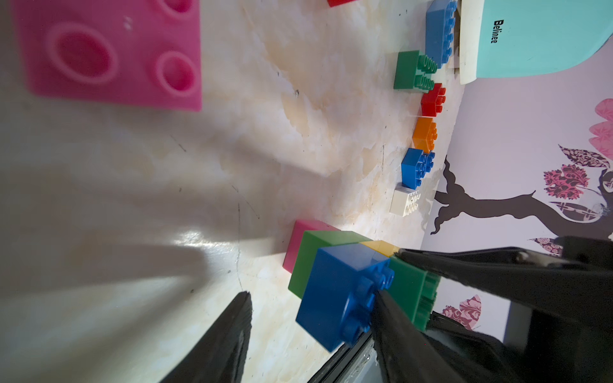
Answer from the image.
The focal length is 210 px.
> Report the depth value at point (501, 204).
0.612 m
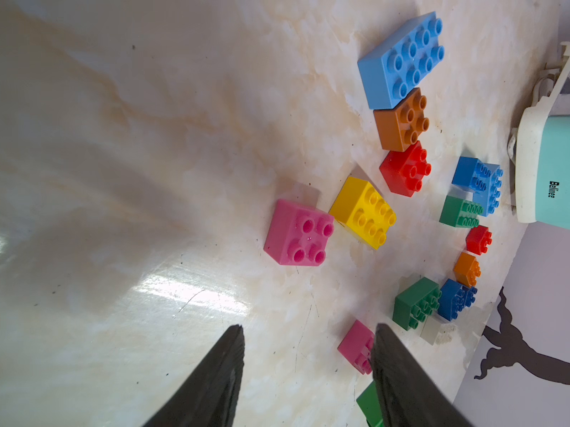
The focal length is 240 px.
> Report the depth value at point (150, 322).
0.121 m
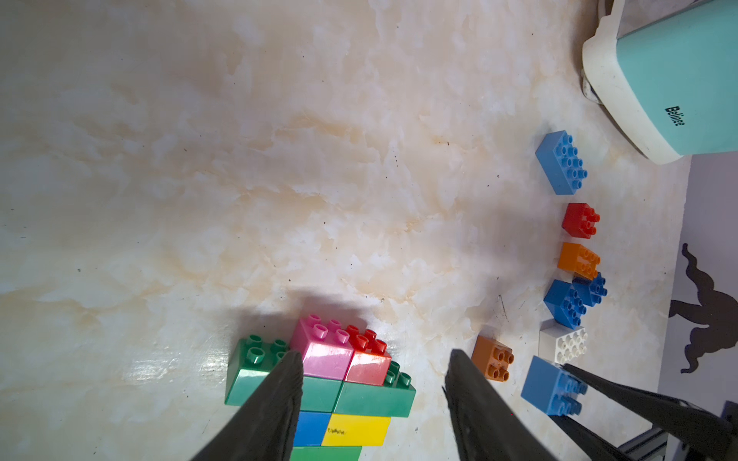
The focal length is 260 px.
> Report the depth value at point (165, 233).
0.142 m
